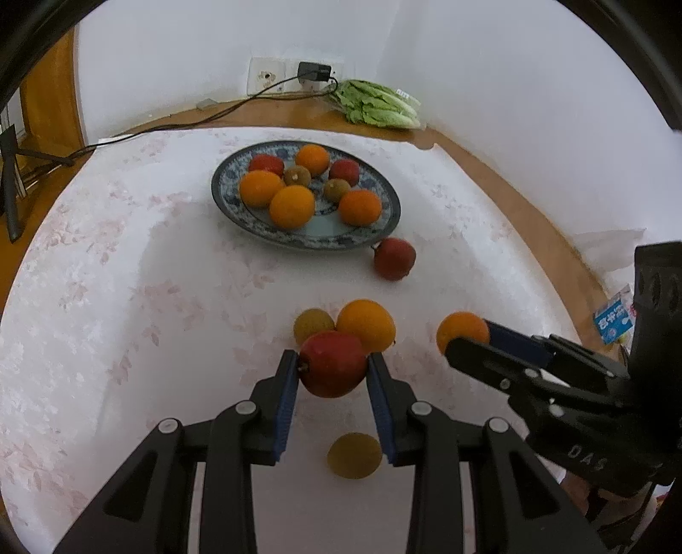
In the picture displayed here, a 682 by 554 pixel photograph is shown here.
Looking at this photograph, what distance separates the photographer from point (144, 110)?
0.281 m

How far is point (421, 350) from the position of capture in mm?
174

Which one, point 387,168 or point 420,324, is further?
point 387,168

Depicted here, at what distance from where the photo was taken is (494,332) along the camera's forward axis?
0.143m

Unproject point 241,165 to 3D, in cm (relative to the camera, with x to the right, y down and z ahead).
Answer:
(-8.9, -12.5, 22.9)

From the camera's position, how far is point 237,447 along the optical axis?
60mm

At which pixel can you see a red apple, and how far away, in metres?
(333, 369), 0.106 metres

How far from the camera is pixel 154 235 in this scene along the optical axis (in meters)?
0.173

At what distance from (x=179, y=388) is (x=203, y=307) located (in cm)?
5.4

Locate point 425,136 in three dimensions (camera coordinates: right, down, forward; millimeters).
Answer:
(218, -353, 493)

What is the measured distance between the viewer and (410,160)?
35.2 cm

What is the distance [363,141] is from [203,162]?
9.62 inches

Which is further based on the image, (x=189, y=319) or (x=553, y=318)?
(x=553, y=318)

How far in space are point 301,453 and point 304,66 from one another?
0.640m

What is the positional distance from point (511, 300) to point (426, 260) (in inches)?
4.41

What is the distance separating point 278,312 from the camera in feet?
0.540

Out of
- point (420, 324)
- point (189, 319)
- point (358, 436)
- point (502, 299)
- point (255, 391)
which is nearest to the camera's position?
point (255, 391)

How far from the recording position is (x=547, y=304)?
243mm

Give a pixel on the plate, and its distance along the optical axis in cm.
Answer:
(239, 212), 19.3 cm
